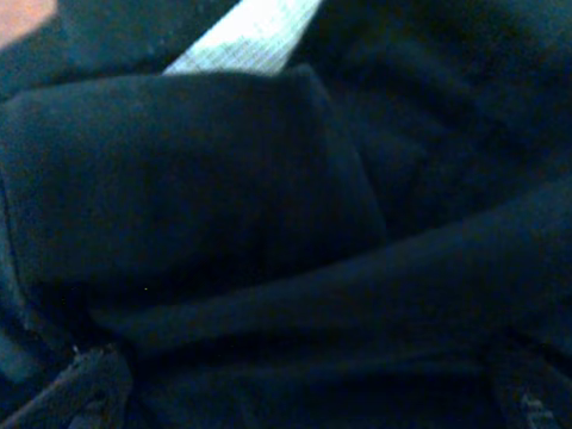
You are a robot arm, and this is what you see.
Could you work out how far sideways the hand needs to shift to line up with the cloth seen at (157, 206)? left by 3.6 cm
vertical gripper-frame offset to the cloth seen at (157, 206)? up by 3.3 cm
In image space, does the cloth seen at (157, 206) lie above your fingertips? yes
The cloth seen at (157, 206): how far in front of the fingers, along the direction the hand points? 1.3 cm
